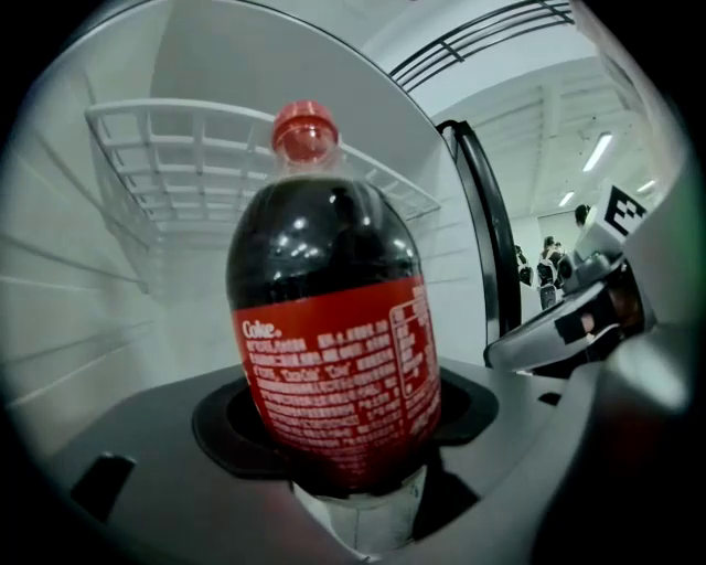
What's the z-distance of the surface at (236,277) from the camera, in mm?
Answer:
61 mm.
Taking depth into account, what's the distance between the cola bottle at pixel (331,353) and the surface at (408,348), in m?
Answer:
0.027 m.
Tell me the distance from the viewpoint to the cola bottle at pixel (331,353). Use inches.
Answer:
1.9 in.
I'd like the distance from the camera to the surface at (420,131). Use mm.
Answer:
191 mm.
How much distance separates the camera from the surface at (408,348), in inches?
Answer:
2.1 in.
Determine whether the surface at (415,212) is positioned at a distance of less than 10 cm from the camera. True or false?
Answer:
False.
